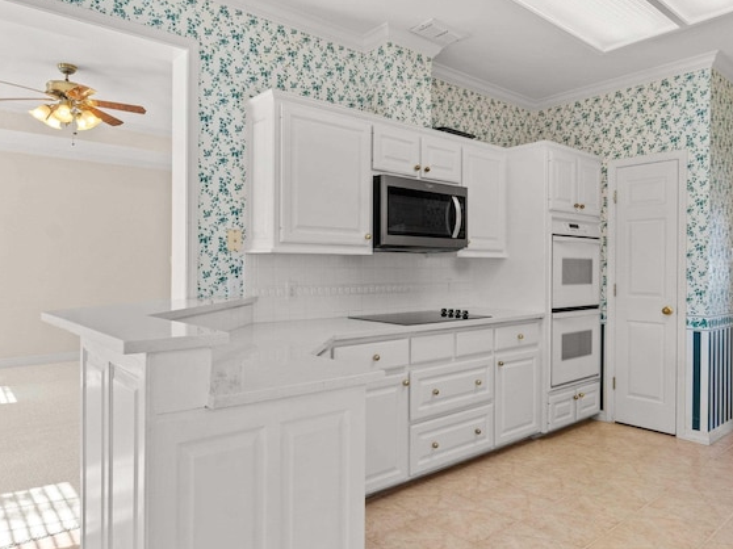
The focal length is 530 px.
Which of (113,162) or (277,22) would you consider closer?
(277,22)

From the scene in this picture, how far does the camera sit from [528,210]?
3.92 metres

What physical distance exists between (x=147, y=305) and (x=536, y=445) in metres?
2.86

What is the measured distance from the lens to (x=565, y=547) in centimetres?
233

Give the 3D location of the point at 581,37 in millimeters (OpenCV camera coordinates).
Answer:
(1304, -1438, 3176)

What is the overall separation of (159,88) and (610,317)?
4547 millimetres

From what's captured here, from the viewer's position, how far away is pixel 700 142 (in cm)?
379

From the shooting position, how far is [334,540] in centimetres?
131

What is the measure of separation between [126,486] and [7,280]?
6.19 m

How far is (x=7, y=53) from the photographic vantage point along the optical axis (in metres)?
4.20

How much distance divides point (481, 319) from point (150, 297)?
5431mm

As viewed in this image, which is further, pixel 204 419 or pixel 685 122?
pixel 685 122

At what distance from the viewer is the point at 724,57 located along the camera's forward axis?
12.4 ft

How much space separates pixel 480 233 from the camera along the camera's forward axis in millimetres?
3803

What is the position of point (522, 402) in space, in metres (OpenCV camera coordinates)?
(1.08, 0.89, 3.63)

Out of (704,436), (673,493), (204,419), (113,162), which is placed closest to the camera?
(204,419)

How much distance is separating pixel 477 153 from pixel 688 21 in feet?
4.72

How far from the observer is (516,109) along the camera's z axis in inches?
190

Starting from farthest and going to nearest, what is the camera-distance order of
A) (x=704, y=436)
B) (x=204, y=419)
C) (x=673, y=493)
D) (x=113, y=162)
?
(x=113, y=162), (x=704, y=436), (x=673, y=493), (x=204, y=419)

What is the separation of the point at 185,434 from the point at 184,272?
6.11 feet

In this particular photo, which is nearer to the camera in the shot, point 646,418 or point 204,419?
point 204,419

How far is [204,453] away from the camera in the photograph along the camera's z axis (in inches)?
44.6

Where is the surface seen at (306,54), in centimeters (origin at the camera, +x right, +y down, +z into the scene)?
(-37, -136, 331)
